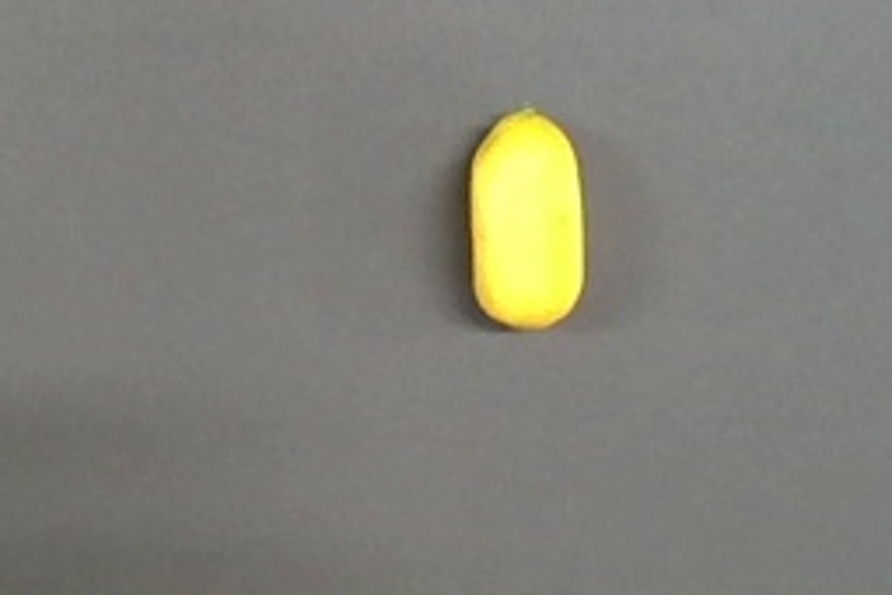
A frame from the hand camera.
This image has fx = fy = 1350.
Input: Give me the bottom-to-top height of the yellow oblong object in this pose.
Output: As it sits, the yellow oblong object is 51mm tall.
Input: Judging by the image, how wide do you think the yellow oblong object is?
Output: The real-world width of the yellow oblong object is close to 42mm.
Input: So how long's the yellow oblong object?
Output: Taking its longest dimension, the yellow oblong object measures about 85mm.
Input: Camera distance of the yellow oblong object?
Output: The distance from the camera to the yellow oblong object is 522mm.
